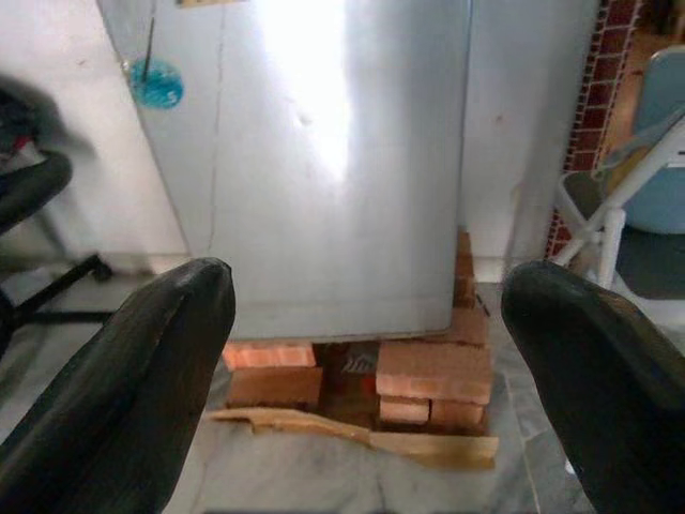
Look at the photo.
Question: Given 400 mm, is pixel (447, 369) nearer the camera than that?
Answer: no

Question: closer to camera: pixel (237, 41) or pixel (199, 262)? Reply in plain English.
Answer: Pixel (199, 262), it seems.

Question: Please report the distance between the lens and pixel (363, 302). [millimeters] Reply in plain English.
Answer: Pixel (363, 302) sits about 804 mm away.

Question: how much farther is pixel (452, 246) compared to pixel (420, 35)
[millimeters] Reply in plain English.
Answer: Pixel (452, 246) is farther by 188 mm.

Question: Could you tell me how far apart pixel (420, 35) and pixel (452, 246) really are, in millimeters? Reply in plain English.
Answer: About 331 mm.

